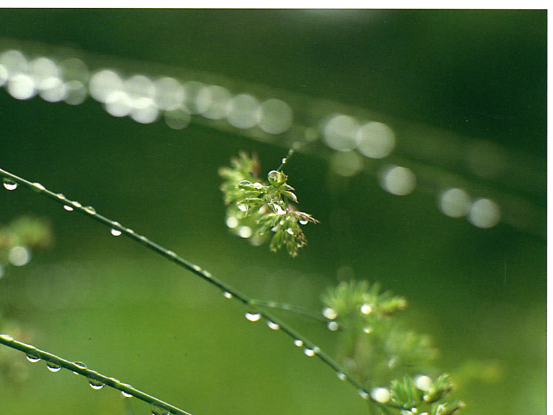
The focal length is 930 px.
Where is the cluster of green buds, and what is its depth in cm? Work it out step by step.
Position in the image: (262, 205)
Edge pixels: (228, 166), (299, 248)
Span in pixels = sqrt((299 - 228)^2 + (248 - 166)^2) = 108 px
Physical span: about 2.3 cm
Distance from the camera = focal length * physical span / span in pixels = 930 * 2.3 / 108 = 19.8 cm
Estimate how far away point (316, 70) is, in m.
0.29
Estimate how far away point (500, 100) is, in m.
0.28
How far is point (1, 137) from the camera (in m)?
0.28
